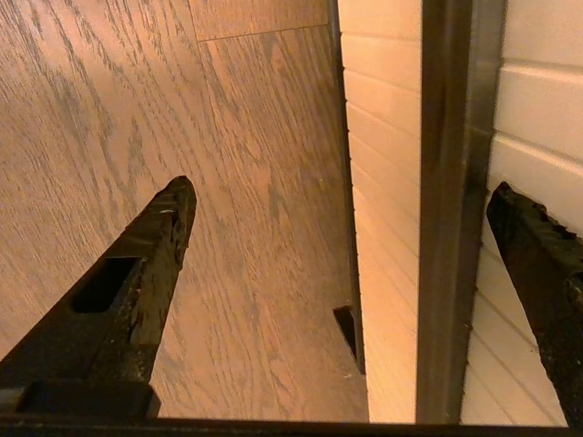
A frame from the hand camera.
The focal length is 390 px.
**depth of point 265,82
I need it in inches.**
15 in

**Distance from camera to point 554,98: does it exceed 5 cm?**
yes

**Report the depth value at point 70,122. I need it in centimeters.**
35 cm

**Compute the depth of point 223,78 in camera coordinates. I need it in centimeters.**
36 cm

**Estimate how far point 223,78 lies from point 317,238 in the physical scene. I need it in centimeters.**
20 cm

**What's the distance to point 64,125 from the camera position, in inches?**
14 in

